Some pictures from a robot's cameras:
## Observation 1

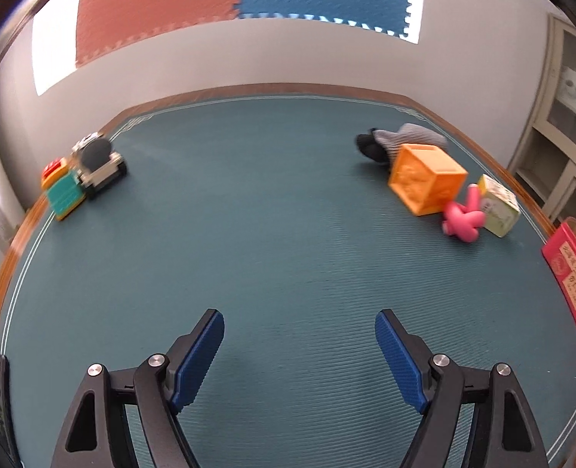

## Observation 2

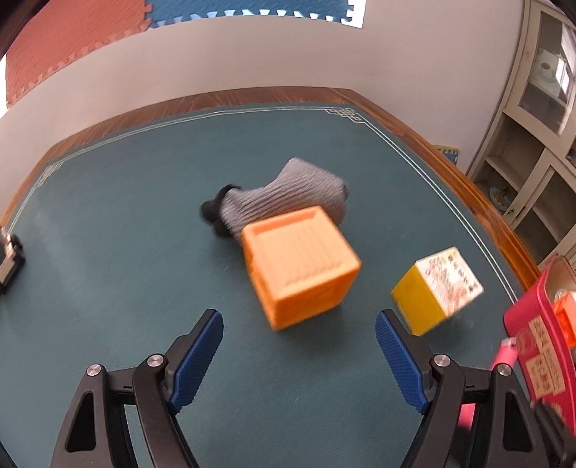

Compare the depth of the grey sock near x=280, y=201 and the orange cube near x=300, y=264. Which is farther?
The grey sock.
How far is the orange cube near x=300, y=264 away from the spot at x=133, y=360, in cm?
14.0 centimetres.
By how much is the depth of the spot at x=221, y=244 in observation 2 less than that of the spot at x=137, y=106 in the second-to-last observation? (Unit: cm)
35.0 centimetres.
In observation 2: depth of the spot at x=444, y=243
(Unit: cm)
21.7 centimetres.
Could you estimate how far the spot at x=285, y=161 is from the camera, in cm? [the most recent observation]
29.2 centimetres.
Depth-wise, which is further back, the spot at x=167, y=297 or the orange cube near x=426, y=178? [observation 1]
The orange cube near x=426, y=178.
